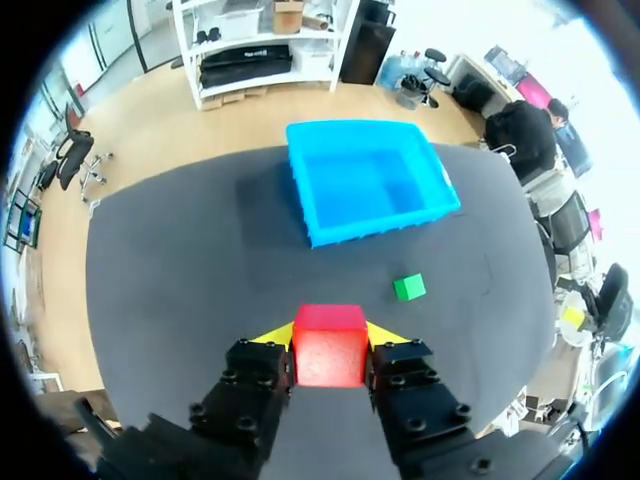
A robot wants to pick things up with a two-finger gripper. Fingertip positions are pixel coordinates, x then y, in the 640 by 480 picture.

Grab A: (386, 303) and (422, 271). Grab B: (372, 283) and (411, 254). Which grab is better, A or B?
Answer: A

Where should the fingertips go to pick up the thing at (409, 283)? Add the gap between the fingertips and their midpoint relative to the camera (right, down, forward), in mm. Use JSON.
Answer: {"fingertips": [[398, 267], [414, 308]], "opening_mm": 66, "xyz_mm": [110, 62, 283]}

